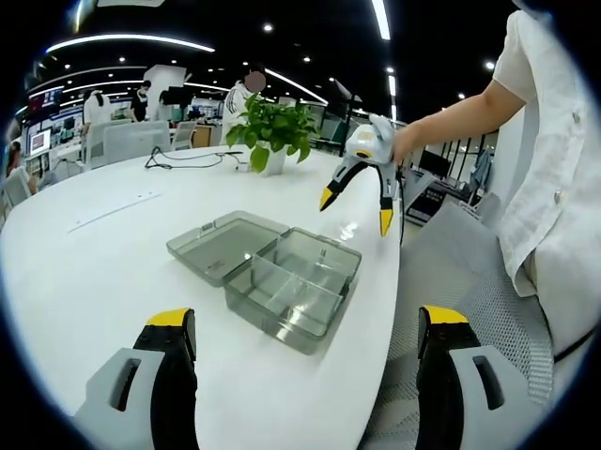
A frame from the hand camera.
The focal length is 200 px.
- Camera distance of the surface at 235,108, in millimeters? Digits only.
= 1175
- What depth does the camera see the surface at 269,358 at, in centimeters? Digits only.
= 15.8
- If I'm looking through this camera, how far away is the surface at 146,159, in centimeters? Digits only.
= 68.3
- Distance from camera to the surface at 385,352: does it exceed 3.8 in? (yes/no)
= yes
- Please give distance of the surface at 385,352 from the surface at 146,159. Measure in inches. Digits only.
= 42.9
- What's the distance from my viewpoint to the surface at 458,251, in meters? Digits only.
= 0.237
